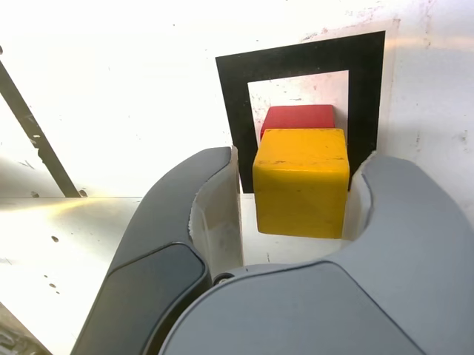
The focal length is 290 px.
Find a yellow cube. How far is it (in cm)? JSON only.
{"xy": [300, 164], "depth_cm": 12.2}
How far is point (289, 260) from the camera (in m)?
0.269
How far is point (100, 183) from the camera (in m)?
0.270
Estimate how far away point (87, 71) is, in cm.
20.9
